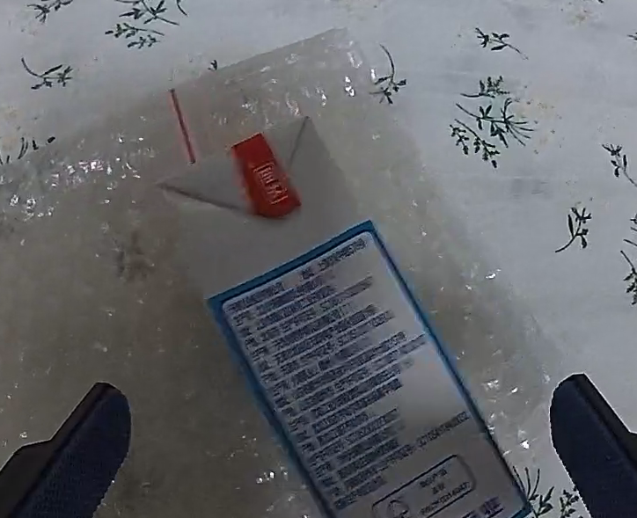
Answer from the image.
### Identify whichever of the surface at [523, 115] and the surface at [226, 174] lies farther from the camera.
surface at [523, 115]

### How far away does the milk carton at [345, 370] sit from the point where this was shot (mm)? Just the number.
112

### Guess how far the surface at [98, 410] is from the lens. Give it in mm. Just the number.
101

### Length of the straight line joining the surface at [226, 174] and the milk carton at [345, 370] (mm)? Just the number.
51

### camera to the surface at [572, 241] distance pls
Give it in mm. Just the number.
208

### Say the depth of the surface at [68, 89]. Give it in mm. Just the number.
198

